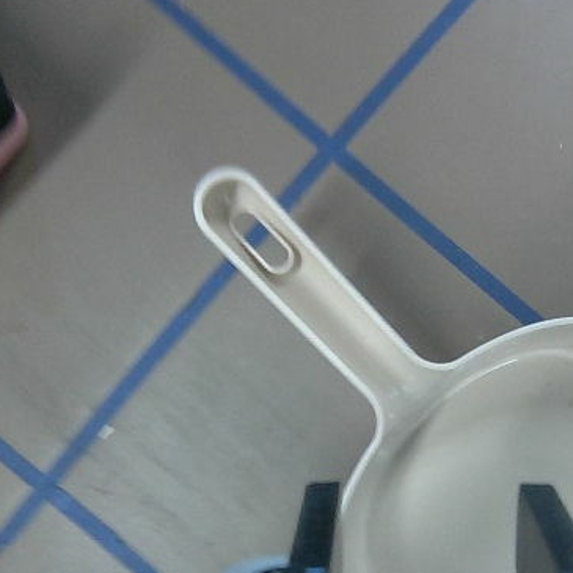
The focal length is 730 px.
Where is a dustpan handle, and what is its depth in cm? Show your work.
Position in the image: (302, 283)
Edge pixels: (203, 178), (412, 397)
Size in pixels = sqrt((412 - 203)^2 + (397 - 178)^2) = 303 px
True size ≈ 16.1 cm
Depth = focal length * true size / size in pixels = 730 * 16.1 / 303 = 38.8 cm
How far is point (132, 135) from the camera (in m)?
0.396
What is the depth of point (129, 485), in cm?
38.1
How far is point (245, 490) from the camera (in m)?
0.381
